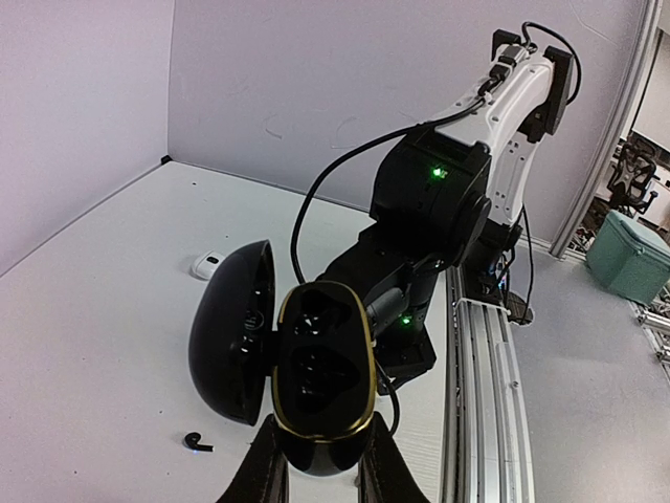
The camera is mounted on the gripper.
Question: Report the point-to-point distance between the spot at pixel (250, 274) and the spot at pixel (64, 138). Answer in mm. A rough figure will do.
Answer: 665 millimeters.

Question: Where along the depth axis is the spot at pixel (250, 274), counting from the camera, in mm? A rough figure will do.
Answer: 88 millimeters.

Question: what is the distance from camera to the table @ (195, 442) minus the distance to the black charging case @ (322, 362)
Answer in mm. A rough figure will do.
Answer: 235 millimeters.

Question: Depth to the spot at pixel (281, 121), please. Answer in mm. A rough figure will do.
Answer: 782 millimeters.

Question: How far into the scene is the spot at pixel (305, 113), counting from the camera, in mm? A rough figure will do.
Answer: 759 millimeters.

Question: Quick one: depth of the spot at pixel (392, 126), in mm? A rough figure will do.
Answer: 733 millimeters.

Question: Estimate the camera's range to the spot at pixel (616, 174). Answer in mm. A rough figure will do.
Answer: 3200 millimeters.

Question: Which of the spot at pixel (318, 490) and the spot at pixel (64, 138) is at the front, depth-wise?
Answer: The spot at pixel (318, 490).

